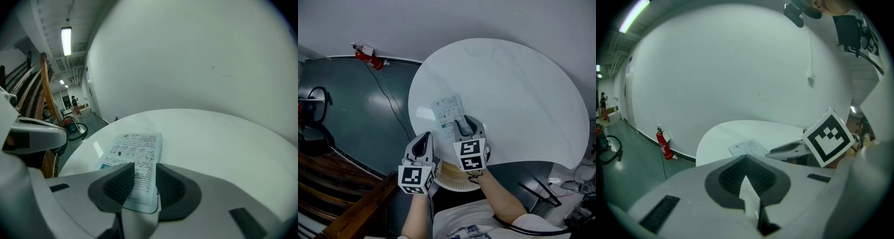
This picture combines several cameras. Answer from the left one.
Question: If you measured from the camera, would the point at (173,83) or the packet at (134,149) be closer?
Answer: The packet at (134,149)

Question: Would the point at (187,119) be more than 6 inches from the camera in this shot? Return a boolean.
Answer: True

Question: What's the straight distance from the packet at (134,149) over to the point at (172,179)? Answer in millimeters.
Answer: 100 millimeters

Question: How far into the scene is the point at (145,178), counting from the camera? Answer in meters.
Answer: 0.095 meters

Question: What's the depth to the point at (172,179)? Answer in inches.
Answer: 2.7 inches

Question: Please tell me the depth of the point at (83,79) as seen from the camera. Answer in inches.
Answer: 115.4 inches

